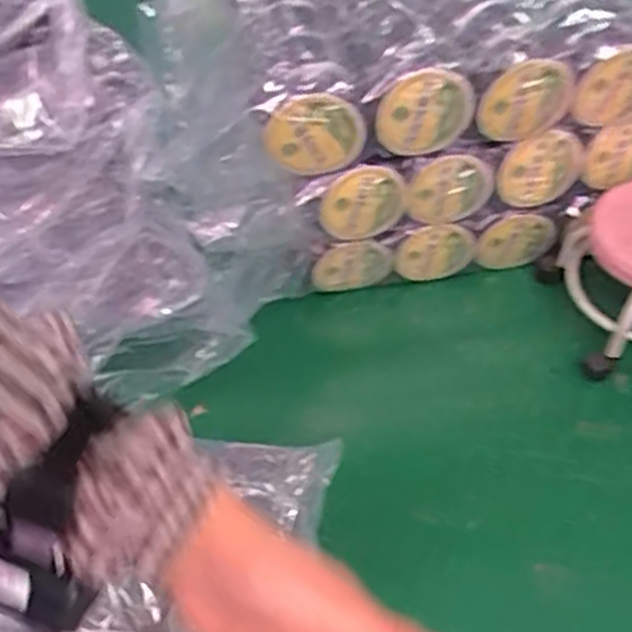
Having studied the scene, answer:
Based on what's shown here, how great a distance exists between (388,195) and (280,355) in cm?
37.3

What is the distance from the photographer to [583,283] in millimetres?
1398

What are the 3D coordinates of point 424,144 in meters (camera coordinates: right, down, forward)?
(0.177, -0.279, 1.277)

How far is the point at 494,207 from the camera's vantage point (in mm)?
1419

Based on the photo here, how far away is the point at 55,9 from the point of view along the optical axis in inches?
43.63

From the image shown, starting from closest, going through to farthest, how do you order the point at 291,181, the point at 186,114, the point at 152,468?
1. the point at 152,468
2. the point at 291,181
3. the point at 186,114

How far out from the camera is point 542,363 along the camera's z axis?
1433 mm

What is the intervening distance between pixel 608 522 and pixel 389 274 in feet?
1.98

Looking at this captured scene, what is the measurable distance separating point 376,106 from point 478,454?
596 mm

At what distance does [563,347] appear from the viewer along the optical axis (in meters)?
1.42

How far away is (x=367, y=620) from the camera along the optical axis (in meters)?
0.33

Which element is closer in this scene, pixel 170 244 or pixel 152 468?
pixel 152 468

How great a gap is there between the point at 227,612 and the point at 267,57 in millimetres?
1043

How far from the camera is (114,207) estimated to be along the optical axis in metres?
1.30

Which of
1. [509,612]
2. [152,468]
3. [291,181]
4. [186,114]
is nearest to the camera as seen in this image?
[152,468]

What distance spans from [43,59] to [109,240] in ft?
0.93

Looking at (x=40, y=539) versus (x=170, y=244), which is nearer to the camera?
(x=40, y=539)

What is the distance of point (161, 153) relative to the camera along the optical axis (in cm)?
127.6

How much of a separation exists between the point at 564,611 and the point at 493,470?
24.9cm

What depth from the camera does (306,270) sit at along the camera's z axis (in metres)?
1.50

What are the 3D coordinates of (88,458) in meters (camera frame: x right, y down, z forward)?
(-0.096, 0.061, 0.327)

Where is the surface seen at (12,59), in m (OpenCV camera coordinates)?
(-0.451, -0.381, 1.190)

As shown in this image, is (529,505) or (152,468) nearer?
(152,468)
